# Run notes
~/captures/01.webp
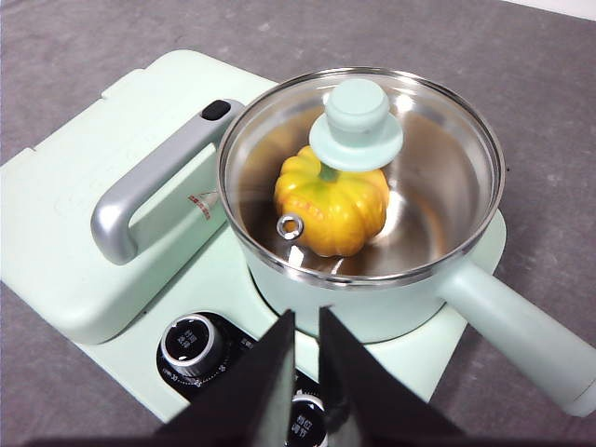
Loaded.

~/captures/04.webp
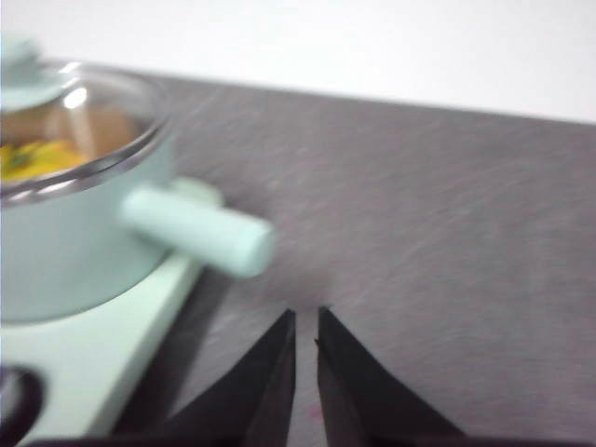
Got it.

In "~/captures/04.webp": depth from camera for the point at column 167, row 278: approx. 27.5 centimeters
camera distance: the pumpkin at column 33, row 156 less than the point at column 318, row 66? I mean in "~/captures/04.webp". yes
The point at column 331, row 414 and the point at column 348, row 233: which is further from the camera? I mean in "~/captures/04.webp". the point at column 348, row 233
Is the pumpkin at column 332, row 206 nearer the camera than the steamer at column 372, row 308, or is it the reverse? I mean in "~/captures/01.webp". the steamer
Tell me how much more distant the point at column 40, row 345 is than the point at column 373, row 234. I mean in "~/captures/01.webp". approx. 5.3 centimeters
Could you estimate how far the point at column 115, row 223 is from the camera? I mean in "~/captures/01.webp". approx. 25.5 centimeters
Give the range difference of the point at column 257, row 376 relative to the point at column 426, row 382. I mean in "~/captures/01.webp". approx. -16.7 centimeters
